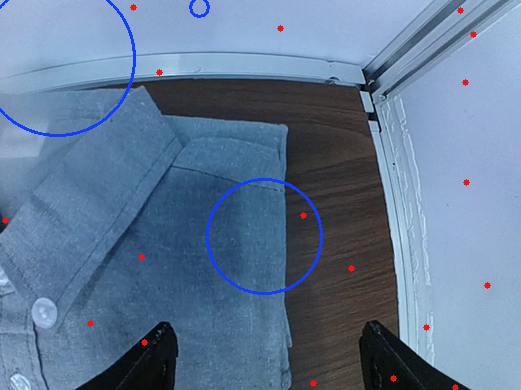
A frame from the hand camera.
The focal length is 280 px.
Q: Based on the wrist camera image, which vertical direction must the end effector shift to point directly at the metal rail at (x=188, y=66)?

up

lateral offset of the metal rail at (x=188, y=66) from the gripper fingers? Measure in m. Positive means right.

-0.056

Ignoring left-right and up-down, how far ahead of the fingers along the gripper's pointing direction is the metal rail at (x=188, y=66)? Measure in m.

0.136

